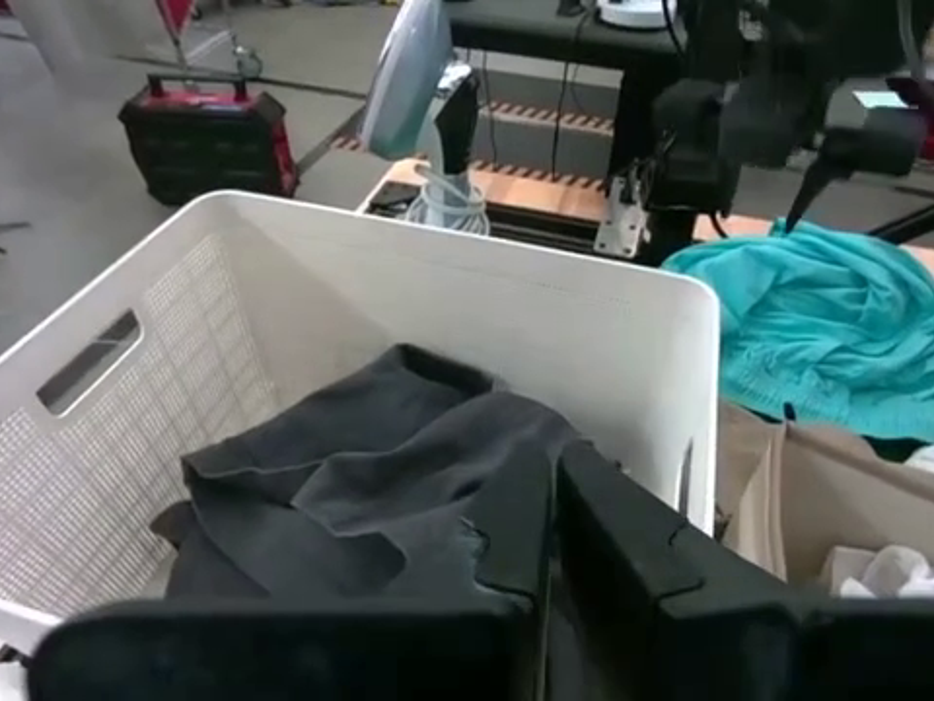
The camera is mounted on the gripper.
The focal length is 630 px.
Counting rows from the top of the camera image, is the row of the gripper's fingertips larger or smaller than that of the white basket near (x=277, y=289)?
larger
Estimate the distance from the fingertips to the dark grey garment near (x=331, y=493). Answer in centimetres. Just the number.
25.9
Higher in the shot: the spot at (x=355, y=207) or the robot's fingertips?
the spot at (x=355, y=207)
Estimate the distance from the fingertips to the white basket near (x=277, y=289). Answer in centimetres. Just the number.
43.2
